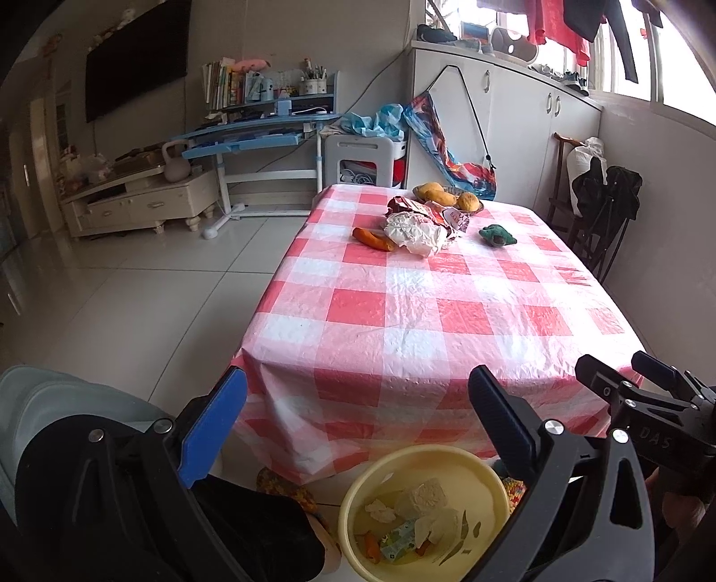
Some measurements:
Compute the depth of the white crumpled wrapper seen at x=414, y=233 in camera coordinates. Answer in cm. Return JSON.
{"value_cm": 35.4}
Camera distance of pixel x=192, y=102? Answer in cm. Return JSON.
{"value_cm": 121.6}
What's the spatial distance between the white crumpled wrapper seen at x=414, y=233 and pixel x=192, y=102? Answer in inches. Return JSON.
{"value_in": 71.4}
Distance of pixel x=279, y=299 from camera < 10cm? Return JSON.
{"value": false}
